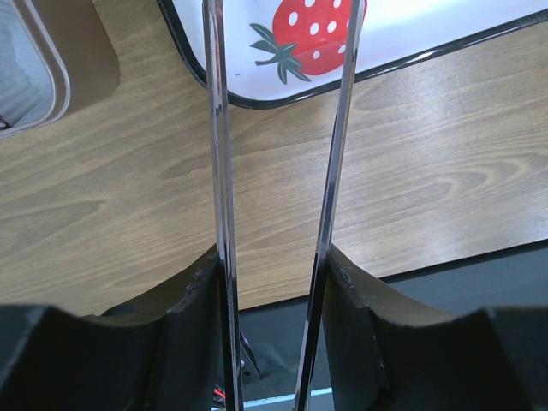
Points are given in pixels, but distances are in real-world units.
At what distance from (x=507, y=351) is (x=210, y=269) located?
0.292ft

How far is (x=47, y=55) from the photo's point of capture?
140 millimetres

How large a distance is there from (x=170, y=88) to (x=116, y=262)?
147 millimetres

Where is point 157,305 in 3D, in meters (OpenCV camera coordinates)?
(-0.028, 0.023, 0.079)

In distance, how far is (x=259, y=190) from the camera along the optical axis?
0.233 metres

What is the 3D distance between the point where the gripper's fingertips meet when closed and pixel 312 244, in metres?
0.110

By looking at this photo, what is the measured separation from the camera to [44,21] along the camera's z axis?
0.139m

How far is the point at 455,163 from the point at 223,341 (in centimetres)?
18.7

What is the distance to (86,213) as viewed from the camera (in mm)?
244

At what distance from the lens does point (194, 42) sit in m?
0.174

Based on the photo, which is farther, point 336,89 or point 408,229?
point 408,229

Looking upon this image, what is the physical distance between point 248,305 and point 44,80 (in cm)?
21.5

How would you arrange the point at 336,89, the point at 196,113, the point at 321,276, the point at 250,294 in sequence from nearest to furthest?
the point at 321,276
the point at 336,89
the point at 196,113
the point at 250,294

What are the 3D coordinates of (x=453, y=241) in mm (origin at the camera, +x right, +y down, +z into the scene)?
(134, 26, 253)

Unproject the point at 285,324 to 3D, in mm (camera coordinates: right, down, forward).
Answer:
(8, 102, 295)

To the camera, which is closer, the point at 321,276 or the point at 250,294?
the point at 321,276

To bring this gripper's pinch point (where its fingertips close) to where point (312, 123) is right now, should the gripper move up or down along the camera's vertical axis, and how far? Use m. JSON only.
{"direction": "up", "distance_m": 0.071}

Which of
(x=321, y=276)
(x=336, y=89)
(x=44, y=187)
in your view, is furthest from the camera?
(x=44, y=187)

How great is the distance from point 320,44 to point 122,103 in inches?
4.89

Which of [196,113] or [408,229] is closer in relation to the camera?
[196,113]

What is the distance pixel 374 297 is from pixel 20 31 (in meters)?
0.226

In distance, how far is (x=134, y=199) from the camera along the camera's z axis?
238 millimetres

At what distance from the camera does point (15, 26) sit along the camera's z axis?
18.0 cm

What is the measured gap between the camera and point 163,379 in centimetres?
6.5

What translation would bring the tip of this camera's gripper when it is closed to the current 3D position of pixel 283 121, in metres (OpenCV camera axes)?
(0.006, -0.072, 0.060)

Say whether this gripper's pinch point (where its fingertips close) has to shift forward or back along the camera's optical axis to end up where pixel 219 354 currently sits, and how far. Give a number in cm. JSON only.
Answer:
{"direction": "back", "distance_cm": 2.8}

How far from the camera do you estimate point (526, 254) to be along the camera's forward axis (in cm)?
25.6
